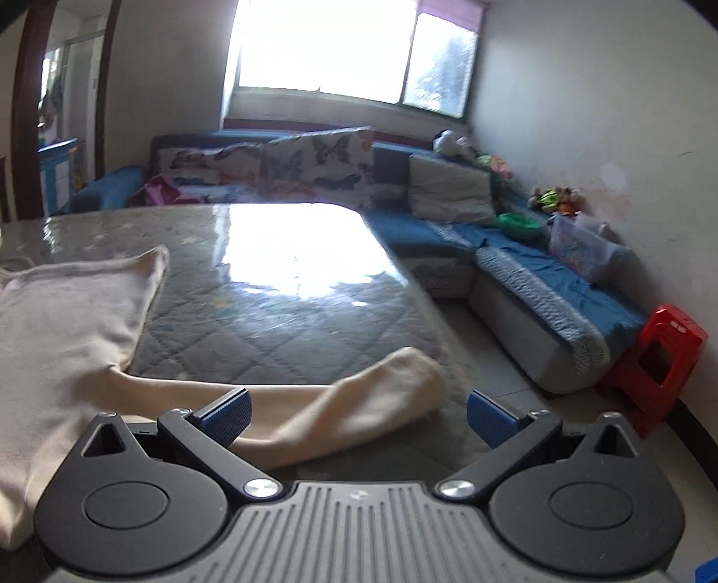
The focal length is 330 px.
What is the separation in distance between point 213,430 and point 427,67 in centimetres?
316.8

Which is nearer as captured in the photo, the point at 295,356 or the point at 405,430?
the point at 405,430

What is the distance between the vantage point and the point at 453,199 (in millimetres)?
1922

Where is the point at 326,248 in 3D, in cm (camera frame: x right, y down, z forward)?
(-4.0, -8.2, 42.4)

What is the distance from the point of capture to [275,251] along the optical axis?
397 mm

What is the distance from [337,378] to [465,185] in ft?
6.652

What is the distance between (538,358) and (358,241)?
3.568ft

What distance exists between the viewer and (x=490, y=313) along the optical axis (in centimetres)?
150.2

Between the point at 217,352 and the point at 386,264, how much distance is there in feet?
0.791

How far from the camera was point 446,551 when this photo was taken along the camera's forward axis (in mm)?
40

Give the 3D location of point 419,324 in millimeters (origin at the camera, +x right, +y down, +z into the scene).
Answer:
(58, 12, 308)

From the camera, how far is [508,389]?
1.222 metres

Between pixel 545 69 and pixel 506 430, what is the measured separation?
105.97 inches

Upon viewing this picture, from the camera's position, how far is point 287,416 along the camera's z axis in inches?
7.66

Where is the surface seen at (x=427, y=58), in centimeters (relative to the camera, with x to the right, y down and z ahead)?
(61.6, -221.5, 225.1)

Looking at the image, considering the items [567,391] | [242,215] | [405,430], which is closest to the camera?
[405,430]

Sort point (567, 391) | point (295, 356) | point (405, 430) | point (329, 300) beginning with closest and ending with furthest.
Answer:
1. point (405, 430)
2. point (295, 356)
3. point (329, 300)
4. point (567, 391)

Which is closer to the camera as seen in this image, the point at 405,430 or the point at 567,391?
the point at 405,430

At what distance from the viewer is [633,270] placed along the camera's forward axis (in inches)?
52.55

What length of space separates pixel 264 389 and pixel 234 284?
0.496ft

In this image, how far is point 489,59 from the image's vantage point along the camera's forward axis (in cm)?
214.6

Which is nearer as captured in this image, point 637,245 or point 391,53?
point 637,245

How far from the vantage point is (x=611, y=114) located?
4.162ft
